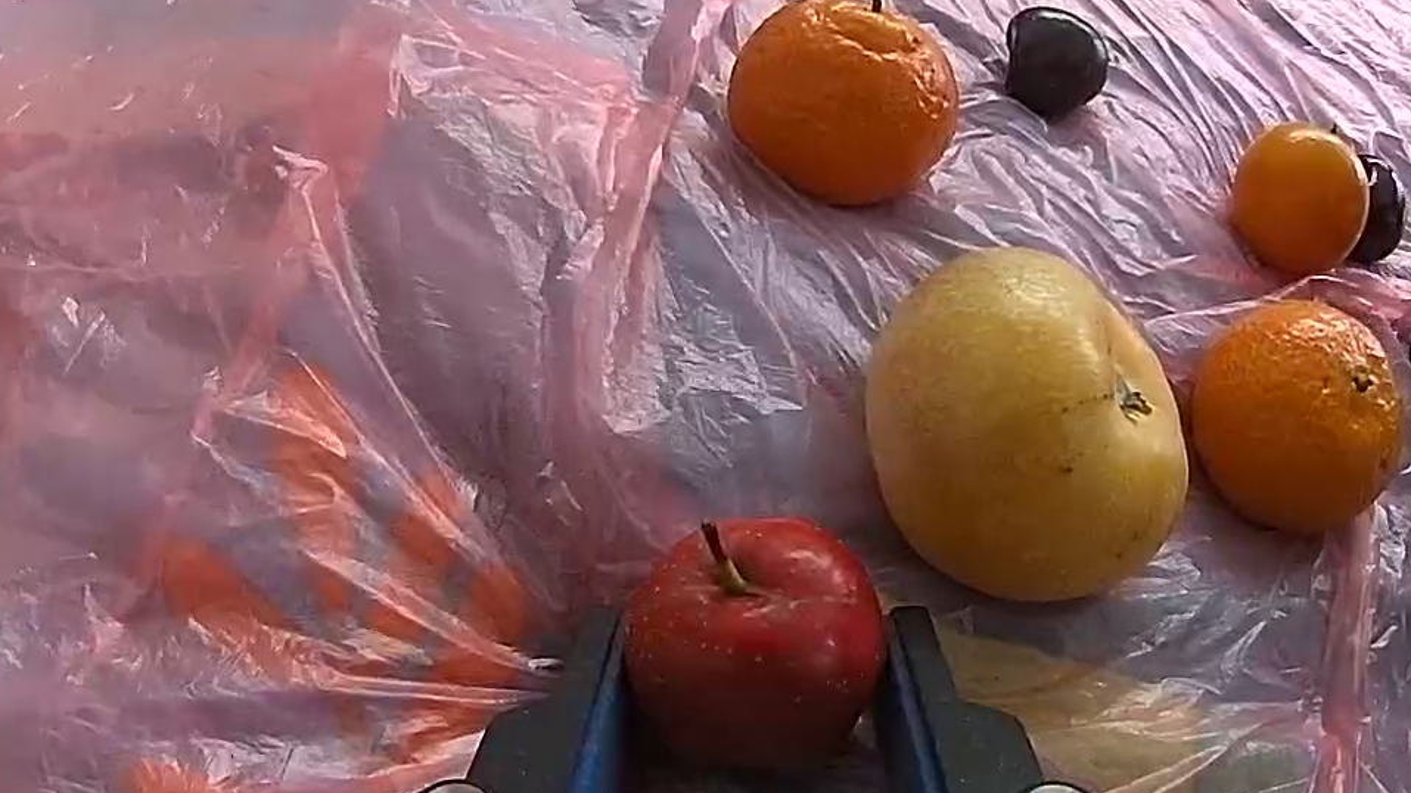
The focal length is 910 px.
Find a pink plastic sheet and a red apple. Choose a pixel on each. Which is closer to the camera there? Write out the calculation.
Pink plastic sheet: at (304, 295), depth ≈ 12.0 cm
Red apple: at (755, 628), depth ≈ 10.0 cm
Depths: 10.0 < 12.0
Closer to the camera: red apple
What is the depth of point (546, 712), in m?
0.092
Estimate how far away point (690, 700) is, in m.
0.100
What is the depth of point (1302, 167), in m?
0.181
